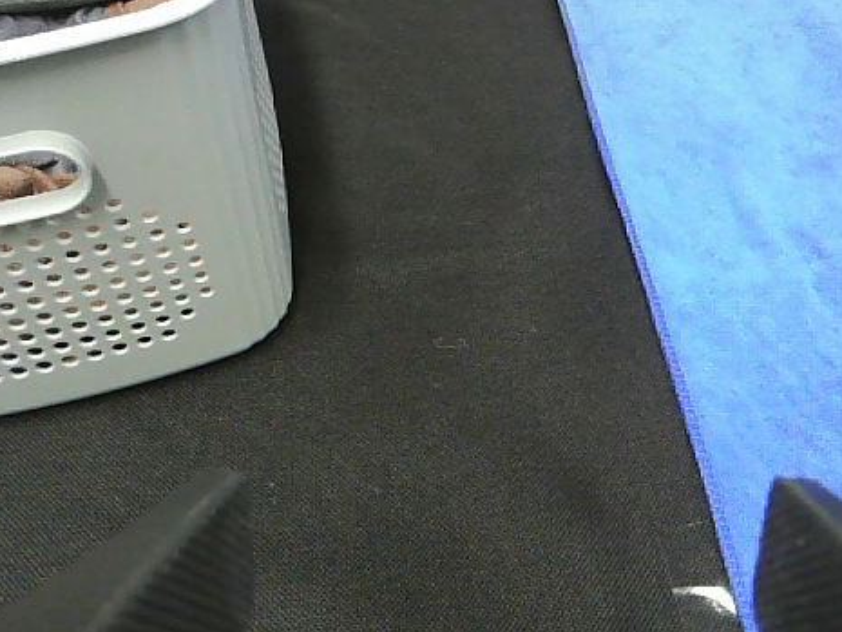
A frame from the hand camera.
Looking down the gripper's axis, the fingertips are behind the perforated plastic white basket near (138, 272) by 0.251 metres.
To be in line with the perforated plastic white basket near (138, 272), the fingertips should slide 0.149 metres to the left.
